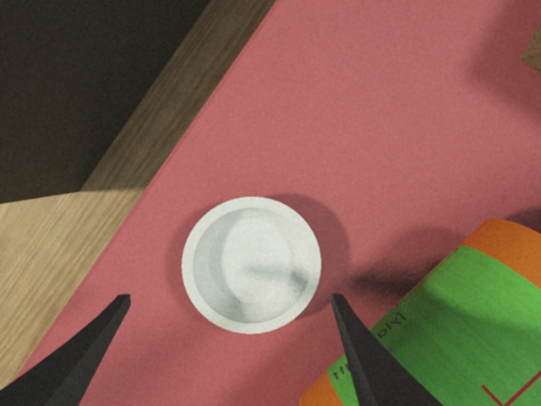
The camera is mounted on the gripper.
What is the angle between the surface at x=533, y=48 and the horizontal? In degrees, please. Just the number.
90
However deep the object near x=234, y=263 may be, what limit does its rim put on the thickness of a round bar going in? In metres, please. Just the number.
0.046
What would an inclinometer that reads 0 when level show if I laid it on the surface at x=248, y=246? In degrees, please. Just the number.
0
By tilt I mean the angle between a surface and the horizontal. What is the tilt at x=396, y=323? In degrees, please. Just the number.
87
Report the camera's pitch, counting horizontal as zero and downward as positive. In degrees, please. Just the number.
83
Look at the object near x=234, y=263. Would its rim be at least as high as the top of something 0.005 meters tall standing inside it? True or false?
True
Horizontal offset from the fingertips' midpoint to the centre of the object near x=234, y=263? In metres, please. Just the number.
0.009
